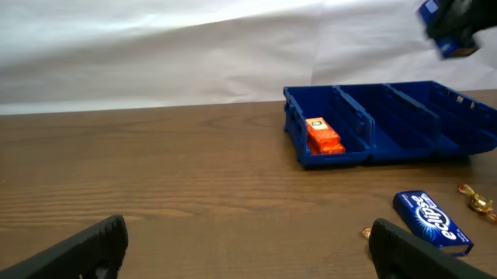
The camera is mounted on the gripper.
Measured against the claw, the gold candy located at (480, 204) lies right.
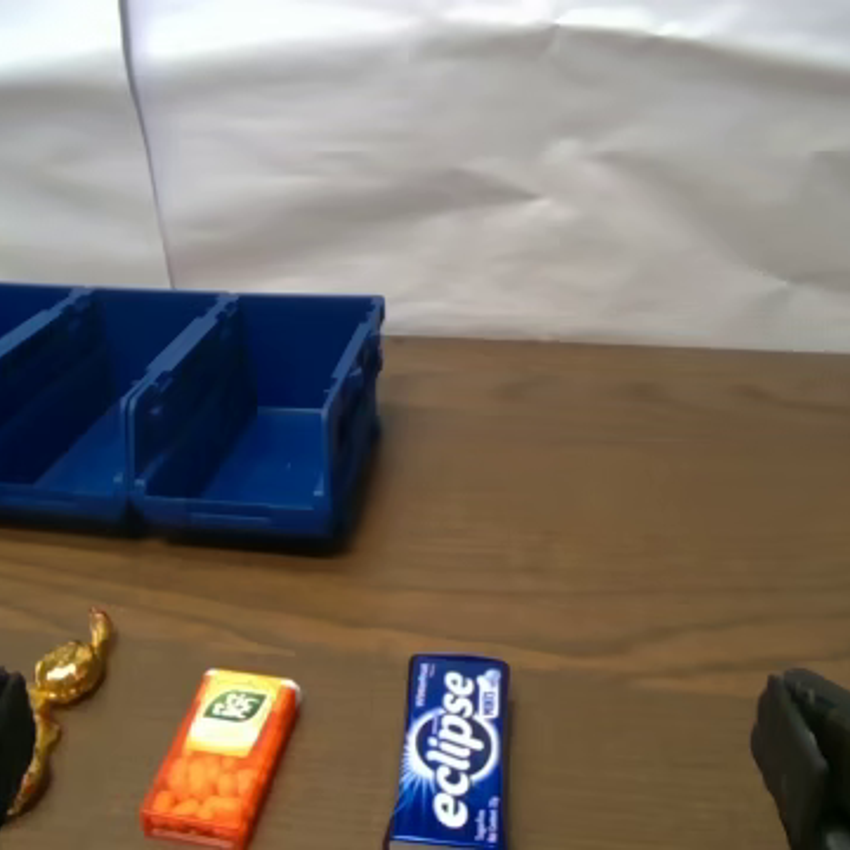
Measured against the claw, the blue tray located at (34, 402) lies left.
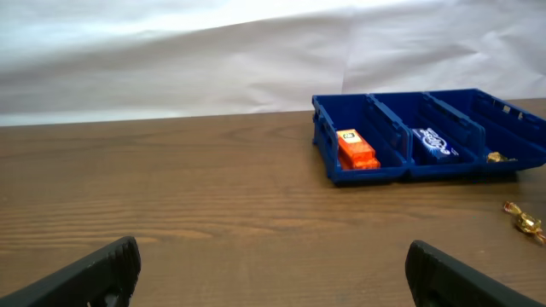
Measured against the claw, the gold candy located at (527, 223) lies right.
